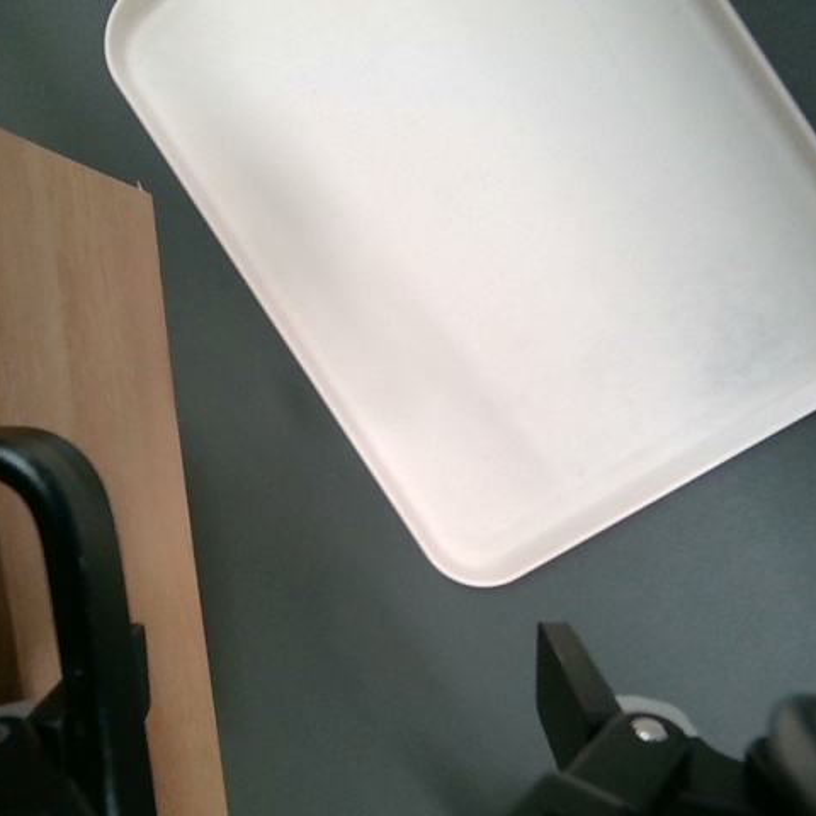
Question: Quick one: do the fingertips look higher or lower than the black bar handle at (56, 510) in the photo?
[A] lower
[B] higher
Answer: A

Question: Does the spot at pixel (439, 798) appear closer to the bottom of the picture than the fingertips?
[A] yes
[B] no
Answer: A

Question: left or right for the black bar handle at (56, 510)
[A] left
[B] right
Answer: A

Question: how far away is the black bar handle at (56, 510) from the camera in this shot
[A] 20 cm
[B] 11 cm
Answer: B

